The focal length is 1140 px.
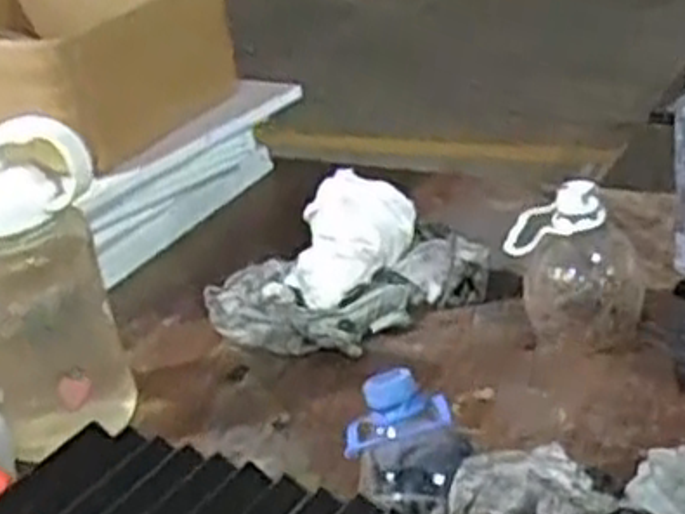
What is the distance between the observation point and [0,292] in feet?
2.592

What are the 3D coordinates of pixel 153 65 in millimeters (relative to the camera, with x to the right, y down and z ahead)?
(-188, -191, 1134)

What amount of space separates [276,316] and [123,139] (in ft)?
1.125

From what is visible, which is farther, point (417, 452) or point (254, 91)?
point (254, 91)

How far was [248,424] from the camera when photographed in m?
0.850

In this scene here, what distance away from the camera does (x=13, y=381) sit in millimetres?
820

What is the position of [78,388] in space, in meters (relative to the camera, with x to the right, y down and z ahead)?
(-0.189, 0.094, 0.812)

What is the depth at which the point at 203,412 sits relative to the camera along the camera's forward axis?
2.916 feet

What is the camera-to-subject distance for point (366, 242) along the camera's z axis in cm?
99.6

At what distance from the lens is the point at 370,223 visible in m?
1.008

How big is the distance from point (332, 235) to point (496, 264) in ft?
0.478

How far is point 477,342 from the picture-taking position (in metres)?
0.919

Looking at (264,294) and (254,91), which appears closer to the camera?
(264,294)

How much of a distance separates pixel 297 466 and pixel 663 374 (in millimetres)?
271

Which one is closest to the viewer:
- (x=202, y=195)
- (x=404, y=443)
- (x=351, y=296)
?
(x=404, y=443)

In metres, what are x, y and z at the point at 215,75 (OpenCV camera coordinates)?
(-0.128, -0.183, 1.151)

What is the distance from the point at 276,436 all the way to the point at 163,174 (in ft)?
1.213

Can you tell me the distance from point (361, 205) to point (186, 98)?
0.836 ft

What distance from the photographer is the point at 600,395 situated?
0.807 meters

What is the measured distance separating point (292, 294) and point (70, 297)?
0.716ft

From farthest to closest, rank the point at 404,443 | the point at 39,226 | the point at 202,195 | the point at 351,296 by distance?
the point at 202,195 > the point at 351,296 > the point at 39,226 > the point at 404,443

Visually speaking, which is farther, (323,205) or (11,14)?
(11,14)

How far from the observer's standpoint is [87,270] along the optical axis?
0.836m
